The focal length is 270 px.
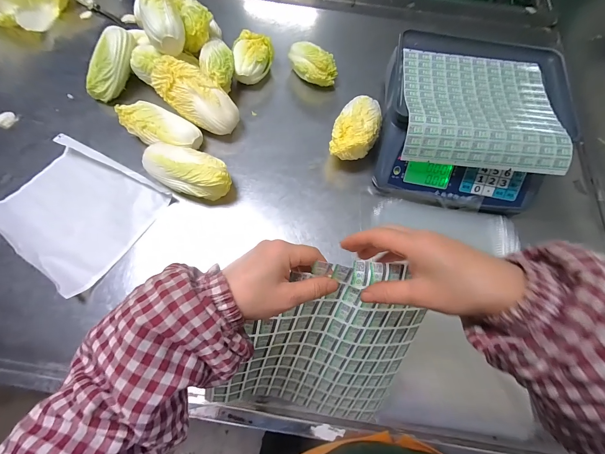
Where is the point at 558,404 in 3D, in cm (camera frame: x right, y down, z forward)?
(17.4, 12.1, 18.3)

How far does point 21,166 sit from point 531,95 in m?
1.098

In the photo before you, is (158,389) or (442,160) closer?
(158,389)

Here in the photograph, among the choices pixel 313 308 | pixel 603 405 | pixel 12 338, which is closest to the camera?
pixel 603 405

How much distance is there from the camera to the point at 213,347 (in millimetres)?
192

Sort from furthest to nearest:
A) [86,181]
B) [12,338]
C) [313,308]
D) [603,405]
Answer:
[86,181] > [12,338] > [313,308] > [603,405]

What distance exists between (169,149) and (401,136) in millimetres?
456

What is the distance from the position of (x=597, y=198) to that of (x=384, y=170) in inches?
19.74

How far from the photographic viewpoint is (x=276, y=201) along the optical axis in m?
0.585

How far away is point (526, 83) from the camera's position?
0.552m

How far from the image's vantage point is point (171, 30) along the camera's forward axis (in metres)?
0.556

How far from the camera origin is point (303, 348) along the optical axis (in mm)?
334

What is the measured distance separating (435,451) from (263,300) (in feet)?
1.179

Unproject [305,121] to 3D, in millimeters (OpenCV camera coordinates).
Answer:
(8, -259, 658)

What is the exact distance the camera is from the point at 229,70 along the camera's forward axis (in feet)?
2.020

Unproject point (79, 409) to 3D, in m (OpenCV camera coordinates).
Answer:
(-0.149, 0.122, 0.179)

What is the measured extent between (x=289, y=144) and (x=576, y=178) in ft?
2.296

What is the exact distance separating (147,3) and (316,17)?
500 millimetres

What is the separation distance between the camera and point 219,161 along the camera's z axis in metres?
0.531

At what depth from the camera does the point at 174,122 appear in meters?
0.571

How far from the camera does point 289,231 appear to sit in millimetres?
582

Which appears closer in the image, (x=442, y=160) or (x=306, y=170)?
(x=442, y=160)
